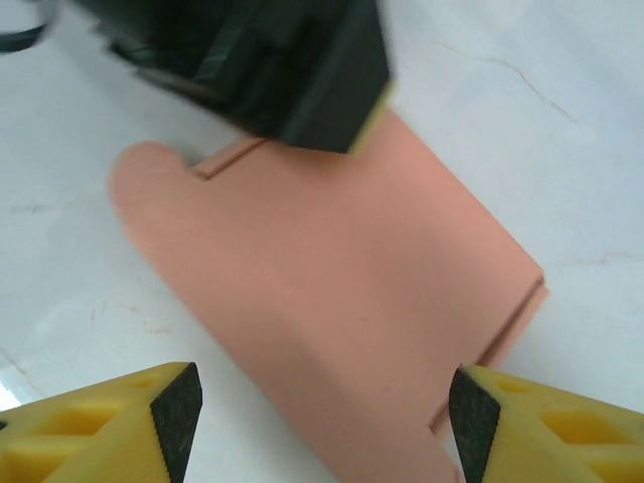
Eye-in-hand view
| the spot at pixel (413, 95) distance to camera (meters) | 0.264 |
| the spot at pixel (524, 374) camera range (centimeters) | 22.6 |
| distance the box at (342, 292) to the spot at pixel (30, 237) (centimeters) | 15.1 |
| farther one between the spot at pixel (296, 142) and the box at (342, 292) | box at (342, 292) |
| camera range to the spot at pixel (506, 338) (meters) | 0.177 |
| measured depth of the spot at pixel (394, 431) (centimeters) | 14.9 |
